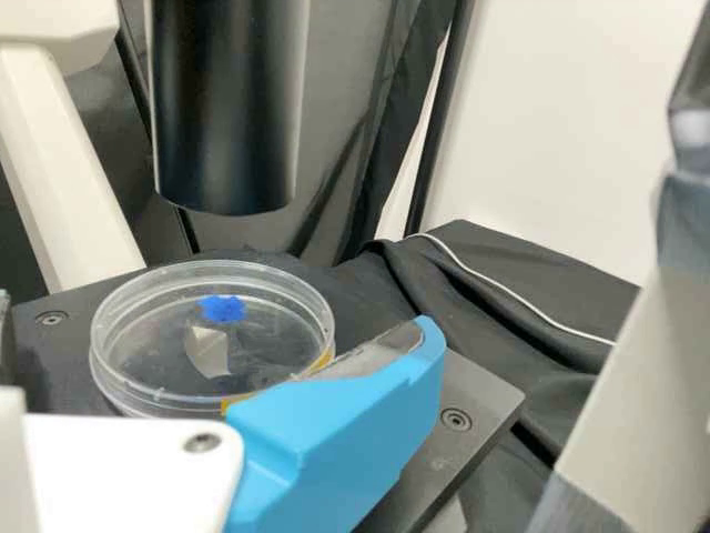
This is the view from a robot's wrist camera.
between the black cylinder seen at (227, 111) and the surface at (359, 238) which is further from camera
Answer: surface at (359, 238)
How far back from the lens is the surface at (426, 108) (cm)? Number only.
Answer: 96.4
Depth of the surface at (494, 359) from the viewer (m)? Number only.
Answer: 0.542
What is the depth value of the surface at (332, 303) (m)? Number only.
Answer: 0.261
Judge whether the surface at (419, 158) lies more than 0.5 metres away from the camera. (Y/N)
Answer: Y
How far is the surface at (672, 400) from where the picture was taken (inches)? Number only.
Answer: 2.9
